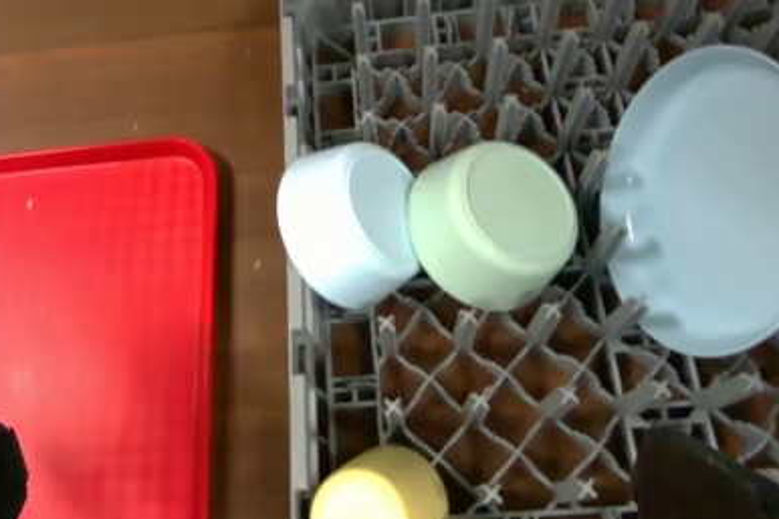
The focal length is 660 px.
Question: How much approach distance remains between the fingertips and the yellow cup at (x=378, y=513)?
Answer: About 7.3 in.

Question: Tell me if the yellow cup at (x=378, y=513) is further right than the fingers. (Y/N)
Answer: Y

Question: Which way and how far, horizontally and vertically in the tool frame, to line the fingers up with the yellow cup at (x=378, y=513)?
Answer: Right 1.1 in and down 8.8 in.

